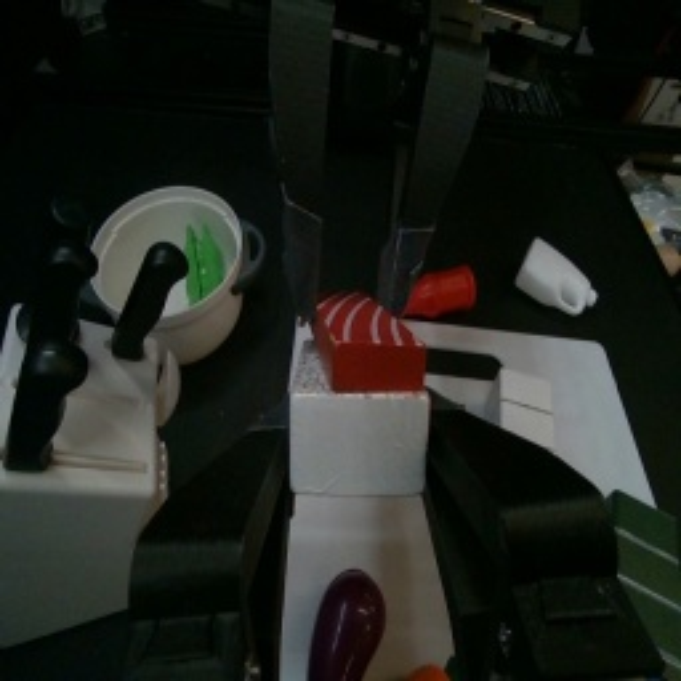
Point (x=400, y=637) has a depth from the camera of 24.5 centimetres.
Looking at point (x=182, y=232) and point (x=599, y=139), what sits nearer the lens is point (x=182, y=232).
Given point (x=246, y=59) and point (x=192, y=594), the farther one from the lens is point (x=246, y=59).
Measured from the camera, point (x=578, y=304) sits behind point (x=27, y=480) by 21.8 centimetres.
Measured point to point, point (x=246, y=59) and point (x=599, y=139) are 45.7 centimetres apart.
